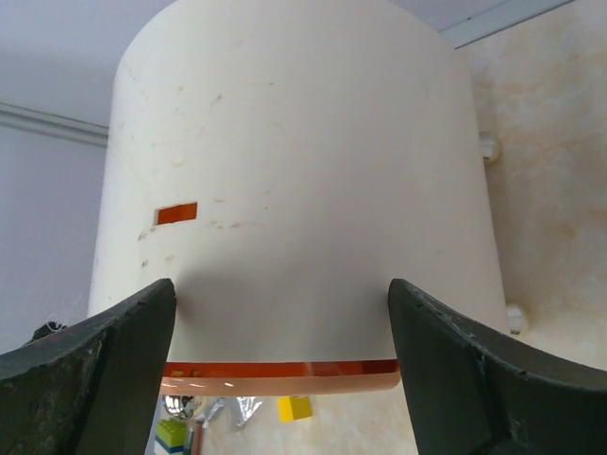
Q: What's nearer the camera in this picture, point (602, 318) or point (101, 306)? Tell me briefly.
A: Closer: point (101, 306)
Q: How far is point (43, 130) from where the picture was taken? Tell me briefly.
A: 0.689m, roughly.
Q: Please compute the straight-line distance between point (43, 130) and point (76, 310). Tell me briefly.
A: Straight line: 0.319m.
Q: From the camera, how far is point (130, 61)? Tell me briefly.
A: About 0.194m.
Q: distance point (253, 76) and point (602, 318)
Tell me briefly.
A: Estimated: 0.245m.
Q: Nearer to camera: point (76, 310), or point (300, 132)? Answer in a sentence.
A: It's point (300, 132).
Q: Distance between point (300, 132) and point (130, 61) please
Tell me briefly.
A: roughly 0.103m
